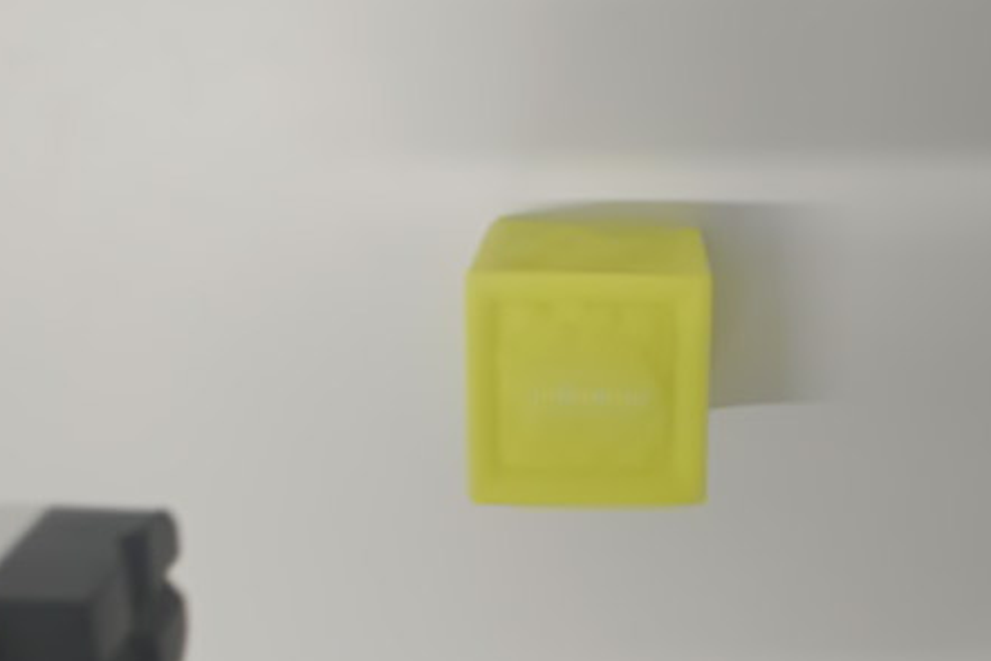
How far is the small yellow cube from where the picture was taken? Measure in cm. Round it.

25 centimetres

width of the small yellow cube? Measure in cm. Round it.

5 centimetres

